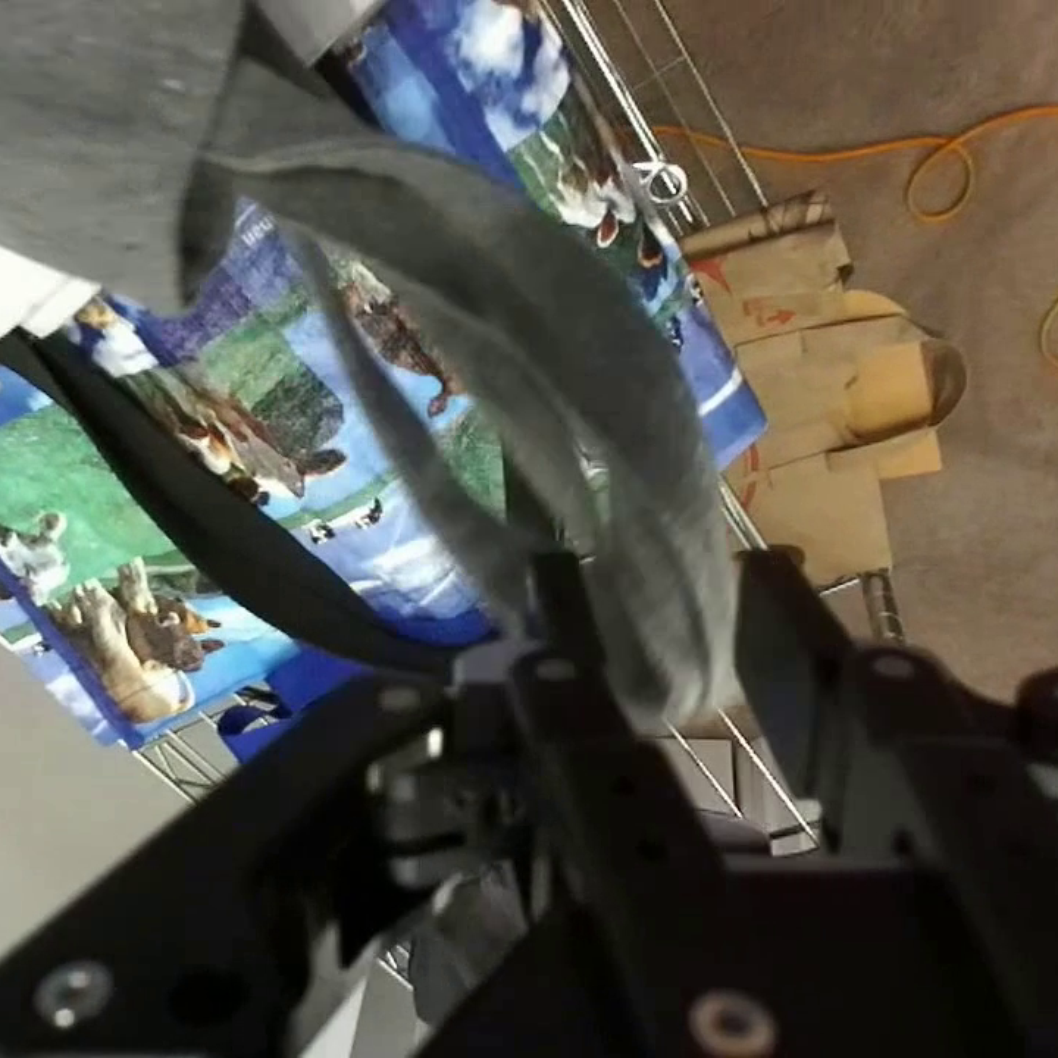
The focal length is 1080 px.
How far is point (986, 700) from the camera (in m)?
0.126
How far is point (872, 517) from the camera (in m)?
0.842
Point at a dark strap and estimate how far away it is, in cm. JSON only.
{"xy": [241, 548], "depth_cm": 49.6}
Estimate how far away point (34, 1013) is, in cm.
7.9
